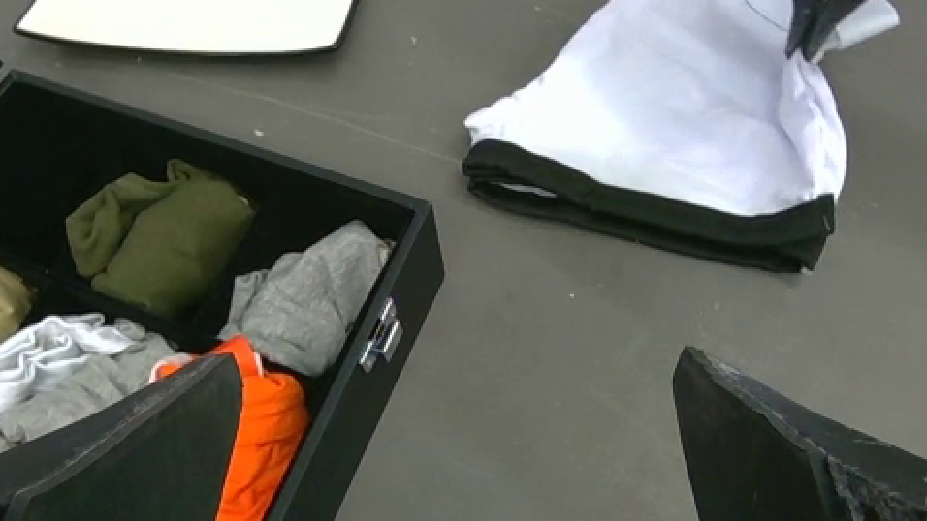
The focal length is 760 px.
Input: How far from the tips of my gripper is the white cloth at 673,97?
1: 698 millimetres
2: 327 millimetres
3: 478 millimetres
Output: 2: 327 millimetres
